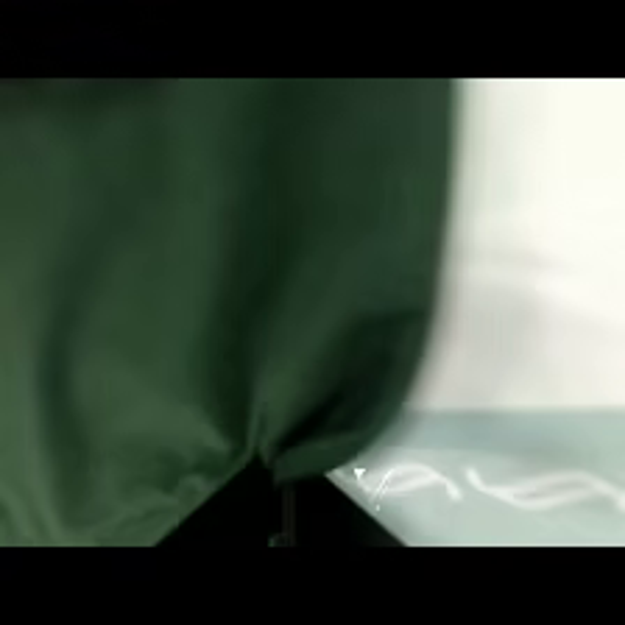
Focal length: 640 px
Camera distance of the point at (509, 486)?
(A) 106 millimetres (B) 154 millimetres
B
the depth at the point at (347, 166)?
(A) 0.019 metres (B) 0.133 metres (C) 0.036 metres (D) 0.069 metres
B
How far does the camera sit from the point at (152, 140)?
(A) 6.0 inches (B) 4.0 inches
A
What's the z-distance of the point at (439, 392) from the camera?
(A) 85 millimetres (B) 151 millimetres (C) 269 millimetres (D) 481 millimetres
B
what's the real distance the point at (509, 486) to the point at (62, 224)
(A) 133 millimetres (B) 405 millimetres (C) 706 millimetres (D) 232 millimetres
A
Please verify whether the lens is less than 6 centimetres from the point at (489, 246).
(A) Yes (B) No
B
